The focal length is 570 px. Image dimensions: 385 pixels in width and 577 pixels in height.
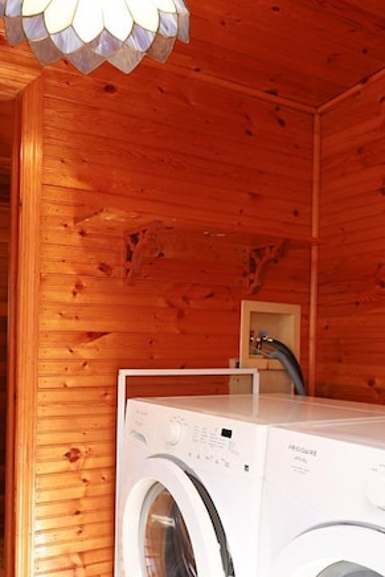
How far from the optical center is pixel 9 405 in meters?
1.99

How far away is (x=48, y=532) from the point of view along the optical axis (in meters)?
1.95

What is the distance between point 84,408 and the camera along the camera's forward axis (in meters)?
2.06

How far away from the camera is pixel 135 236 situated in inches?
85.9

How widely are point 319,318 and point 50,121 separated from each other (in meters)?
1.46

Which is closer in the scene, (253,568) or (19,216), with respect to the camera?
(253,568)

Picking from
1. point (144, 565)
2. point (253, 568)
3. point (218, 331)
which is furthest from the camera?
point (218, 331)

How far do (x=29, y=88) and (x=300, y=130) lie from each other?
127cm

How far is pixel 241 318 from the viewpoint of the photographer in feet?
8.27

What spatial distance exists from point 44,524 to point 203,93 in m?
1.81

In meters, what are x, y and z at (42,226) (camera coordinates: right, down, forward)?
(-0.54, -0.21, 2.04)

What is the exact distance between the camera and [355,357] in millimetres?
2499

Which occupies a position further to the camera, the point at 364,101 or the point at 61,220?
the point at 364,101

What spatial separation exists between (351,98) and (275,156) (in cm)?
39

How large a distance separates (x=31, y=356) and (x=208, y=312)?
0.79m

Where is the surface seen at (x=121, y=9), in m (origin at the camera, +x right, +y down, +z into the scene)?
(-0.16, -0.58, 1.29)

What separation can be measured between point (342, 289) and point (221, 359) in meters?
0.63

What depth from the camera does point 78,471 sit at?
2032mm

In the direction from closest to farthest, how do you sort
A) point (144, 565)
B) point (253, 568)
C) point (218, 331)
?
point (253, 568), point (144, 565), point (218, 331)

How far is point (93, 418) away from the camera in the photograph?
2079 millimetres

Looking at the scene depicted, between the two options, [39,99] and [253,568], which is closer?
[253,568]

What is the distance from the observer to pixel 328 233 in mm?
2711

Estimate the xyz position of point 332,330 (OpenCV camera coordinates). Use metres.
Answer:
(0.62, 0.20, 2.63)
